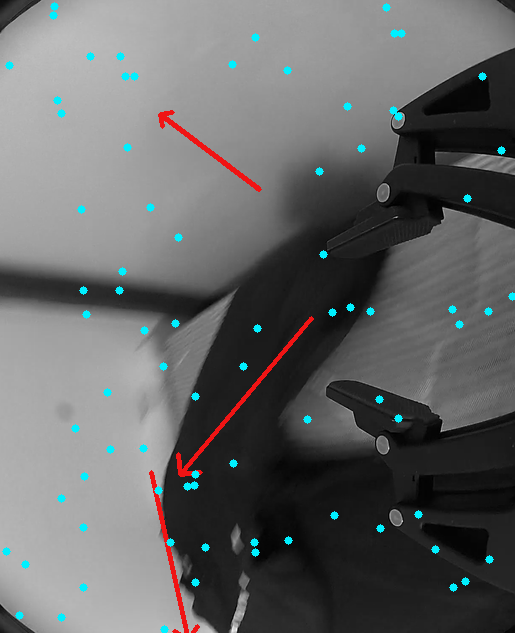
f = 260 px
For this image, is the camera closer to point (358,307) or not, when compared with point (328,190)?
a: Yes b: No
a: Yes
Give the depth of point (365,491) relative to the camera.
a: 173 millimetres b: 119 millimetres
a: 173 millimetres
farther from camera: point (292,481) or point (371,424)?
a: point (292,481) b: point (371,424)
a: point (292,481)
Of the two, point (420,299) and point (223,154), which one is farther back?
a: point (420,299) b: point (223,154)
b: point (223,154)
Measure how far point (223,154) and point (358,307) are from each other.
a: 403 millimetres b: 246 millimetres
b: 246 millimetres
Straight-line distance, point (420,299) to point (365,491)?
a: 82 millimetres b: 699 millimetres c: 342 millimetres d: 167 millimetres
d: 167 millimetres
